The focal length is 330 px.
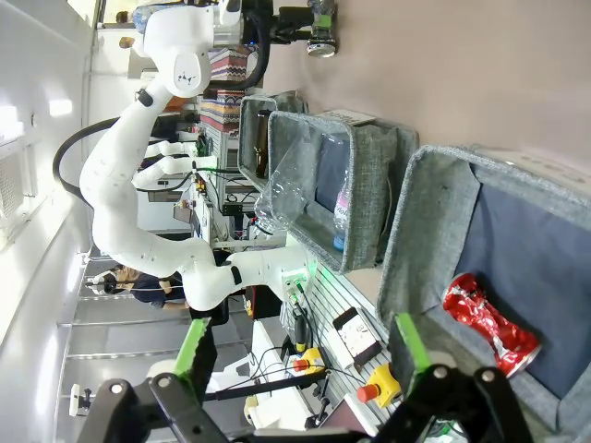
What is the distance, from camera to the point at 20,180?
221.0 centimetres

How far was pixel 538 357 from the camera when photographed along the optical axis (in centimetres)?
25.9

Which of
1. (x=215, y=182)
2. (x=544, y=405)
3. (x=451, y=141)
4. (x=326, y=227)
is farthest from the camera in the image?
(x=215, y=182)

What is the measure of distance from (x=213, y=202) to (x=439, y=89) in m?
2.147

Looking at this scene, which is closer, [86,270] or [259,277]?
[259,277]

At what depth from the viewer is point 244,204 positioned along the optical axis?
97.53 inches

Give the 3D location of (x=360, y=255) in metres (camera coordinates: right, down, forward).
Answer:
(0.091, 0.039, 0.465)

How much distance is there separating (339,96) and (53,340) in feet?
12.154

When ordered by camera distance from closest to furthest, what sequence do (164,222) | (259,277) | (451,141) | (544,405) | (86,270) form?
(544,405)
(451,141)
(259,277)
(86,270)
(164,222)

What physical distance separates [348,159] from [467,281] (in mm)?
332

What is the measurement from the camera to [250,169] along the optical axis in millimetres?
973

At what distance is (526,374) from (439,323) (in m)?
0.138

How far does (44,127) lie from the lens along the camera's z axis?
266.6cm

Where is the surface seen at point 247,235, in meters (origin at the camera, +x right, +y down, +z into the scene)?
(-0.398, 0.067, 2.751)

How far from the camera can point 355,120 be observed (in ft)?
1.637

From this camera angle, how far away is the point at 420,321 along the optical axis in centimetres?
39.7

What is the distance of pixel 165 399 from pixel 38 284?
140.91 inches

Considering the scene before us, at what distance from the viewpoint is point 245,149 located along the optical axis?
0.967 metres

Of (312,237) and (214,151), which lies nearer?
(312,237)

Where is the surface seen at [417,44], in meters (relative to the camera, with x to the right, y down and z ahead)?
(0.173, -0.260, 0.404)

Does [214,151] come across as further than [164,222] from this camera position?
No

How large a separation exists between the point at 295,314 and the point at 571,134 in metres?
0.941

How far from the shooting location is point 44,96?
2557mm
